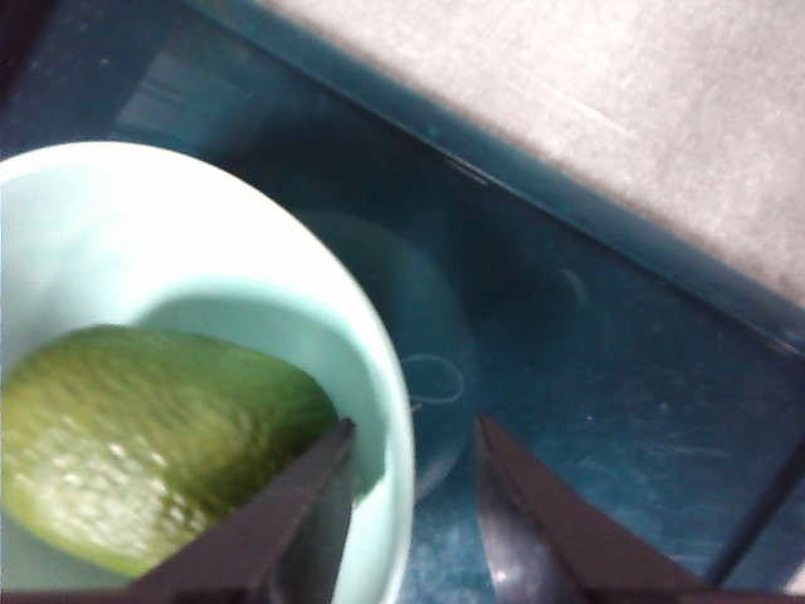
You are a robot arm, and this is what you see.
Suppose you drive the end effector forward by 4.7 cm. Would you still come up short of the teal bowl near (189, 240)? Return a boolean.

False

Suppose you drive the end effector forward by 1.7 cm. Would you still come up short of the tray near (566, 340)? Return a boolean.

True

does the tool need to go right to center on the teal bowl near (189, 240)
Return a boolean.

False

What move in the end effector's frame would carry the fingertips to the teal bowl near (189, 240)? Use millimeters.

Left by 53 mm / up by 37 mm / forward by 25 mm.

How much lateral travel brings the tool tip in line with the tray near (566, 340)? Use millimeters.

Right by 39 mm.

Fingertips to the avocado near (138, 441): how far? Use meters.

About 0.056 m.

